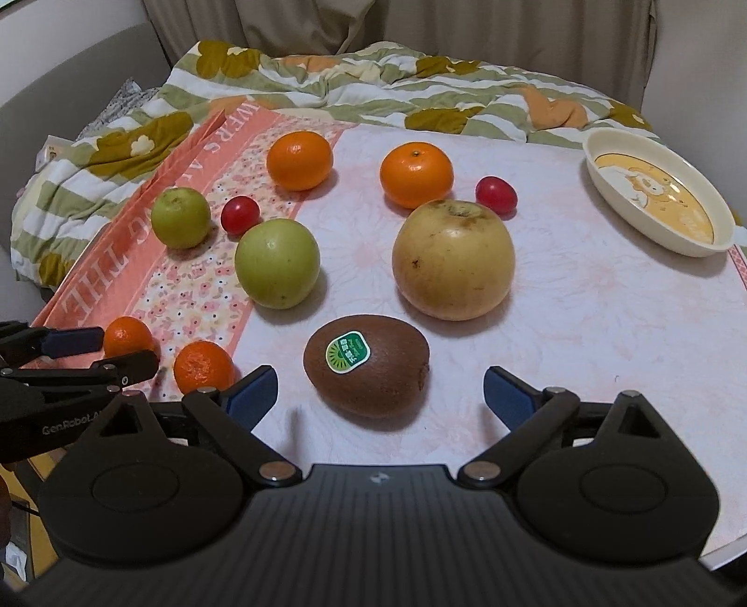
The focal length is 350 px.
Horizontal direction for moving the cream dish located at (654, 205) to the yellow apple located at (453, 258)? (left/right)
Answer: Left
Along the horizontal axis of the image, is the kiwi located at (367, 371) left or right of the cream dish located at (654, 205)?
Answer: Left
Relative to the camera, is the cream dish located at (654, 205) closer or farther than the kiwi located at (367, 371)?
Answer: Farther
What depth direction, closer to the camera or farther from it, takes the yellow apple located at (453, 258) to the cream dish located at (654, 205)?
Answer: Farther
